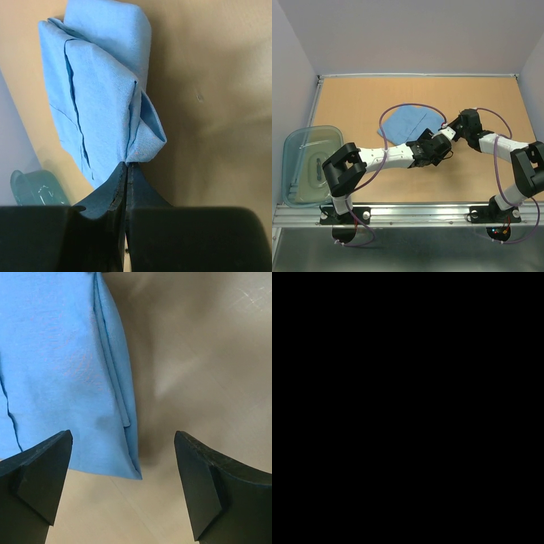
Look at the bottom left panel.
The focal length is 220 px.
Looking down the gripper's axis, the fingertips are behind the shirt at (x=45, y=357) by 6.9 centimeters.
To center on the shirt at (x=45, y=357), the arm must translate left.
